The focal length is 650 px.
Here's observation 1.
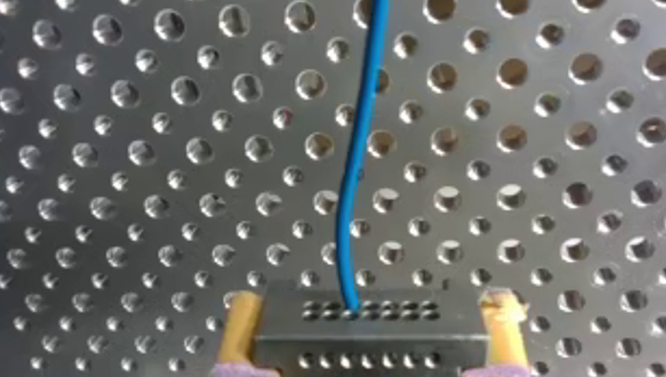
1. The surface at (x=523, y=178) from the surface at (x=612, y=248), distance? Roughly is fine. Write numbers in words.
four centimetres
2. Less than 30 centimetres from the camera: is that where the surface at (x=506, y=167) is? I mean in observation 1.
yes
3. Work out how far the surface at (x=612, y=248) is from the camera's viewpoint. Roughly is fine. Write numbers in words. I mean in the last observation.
twenty-one centimetres
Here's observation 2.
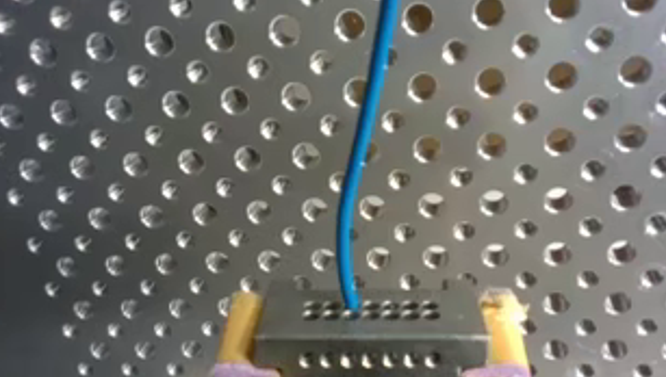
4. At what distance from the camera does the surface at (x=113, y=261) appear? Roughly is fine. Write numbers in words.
twenty-five centimetres
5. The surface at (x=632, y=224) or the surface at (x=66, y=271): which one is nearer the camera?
the surface at (x=632, y=224)
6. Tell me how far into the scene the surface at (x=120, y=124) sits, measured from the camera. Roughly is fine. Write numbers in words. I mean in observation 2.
twenty-two centimetres
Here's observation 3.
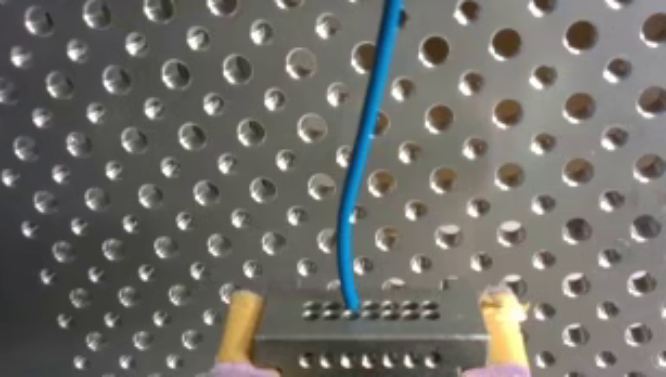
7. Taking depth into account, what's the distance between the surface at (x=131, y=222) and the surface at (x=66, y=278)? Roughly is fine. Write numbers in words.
four centimetres
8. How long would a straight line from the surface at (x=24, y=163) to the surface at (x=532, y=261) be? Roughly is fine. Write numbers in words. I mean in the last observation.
eighteen centimetres
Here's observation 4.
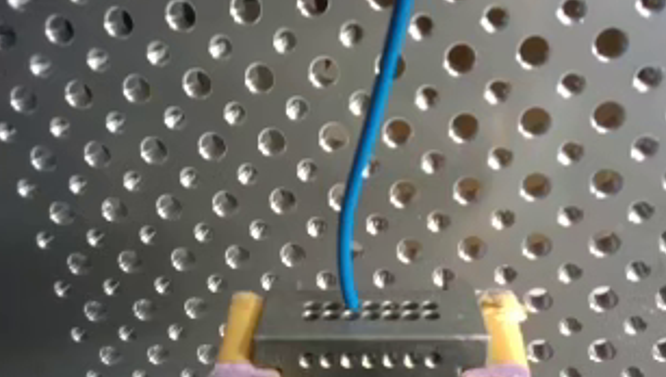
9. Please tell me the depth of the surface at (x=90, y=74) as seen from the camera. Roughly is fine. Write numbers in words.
twenty-one centimetres
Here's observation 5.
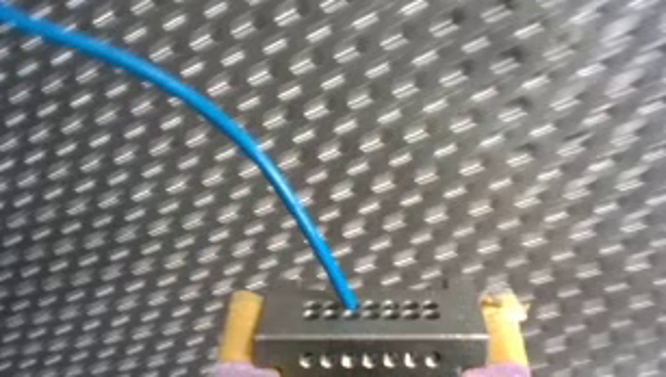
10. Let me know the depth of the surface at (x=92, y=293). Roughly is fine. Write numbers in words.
thirty-seven centimetres
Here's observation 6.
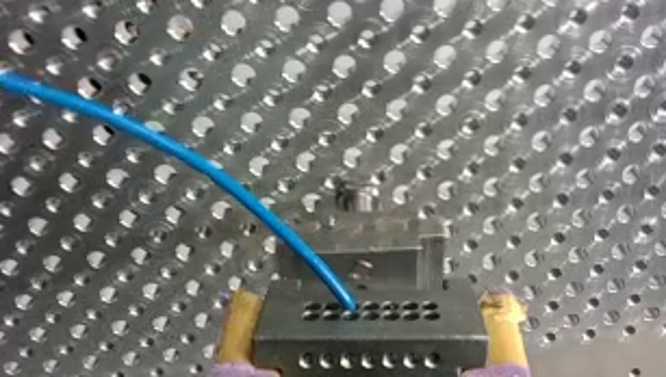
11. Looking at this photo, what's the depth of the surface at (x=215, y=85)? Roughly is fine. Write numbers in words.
twenty-seven centimetres
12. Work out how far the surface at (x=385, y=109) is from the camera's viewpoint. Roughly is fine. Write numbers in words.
twenty-seven centimetres
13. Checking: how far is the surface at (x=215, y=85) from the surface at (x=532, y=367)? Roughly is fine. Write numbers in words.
twenty-two centimetres
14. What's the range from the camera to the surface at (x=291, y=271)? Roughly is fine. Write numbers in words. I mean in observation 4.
twenty-two centimetres
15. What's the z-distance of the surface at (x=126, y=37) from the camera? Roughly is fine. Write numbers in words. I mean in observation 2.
twenty-one centimetres
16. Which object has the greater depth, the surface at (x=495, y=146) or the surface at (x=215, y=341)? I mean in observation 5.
the surface at (x=215, y=341)
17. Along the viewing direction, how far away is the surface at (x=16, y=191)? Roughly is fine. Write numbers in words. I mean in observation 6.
twenty-nine centimetres
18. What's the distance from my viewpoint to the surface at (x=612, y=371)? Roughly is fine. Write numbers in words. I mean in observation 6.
thirty-four centimetres
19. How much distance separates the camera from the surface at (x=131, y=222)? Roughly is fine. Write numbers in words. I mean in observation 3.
twenty-four centimetres
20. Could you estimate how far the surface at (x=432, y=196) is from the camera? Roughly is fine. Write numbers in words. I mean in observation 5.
twenty-nine centimetres
